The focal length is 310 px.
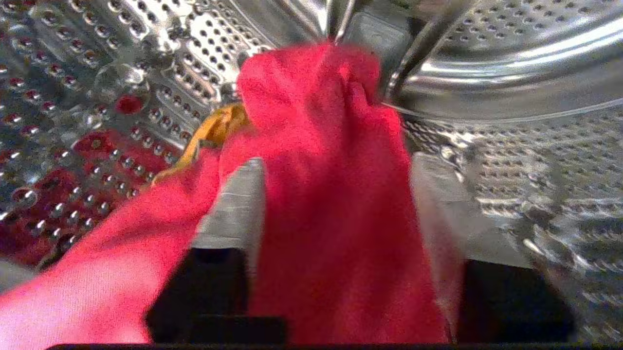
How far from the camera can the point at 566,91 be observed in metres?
0.313

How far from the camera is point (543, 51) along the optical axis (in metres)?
0.315

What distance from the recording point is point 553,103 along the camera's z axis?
0.319m

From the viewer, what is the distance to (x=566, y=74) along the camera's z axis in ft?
1.020

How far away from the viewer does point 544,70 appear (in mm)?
316

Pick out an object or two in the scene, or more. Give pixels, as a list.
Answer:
- red cloth [331, 195]

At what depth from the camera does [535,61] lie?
318 mm
